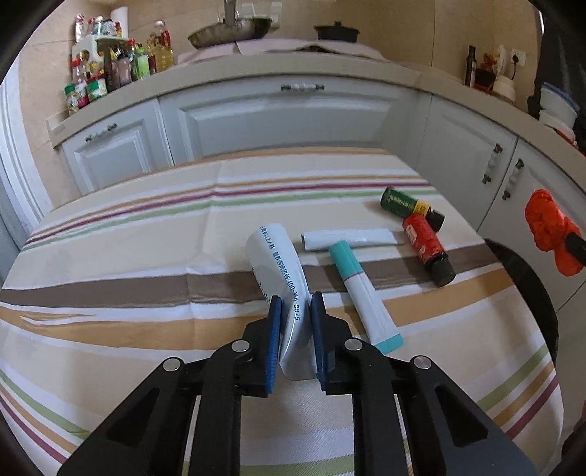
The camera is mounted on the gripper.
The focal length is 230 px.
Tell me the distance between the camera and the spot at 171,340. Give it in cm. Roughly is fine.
Roughly 13 centimetres
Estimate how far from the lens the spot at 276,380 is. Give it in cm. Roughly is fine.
Roughly 11 centimetres
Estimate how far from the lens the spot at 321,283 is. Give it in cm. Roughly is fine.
Roughly 16 centimetres
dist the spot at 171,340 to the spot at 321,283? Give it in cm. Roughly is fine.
Roughly 12 centimetres
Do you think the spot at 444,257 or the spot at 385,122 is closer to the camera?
The spot at 444,257
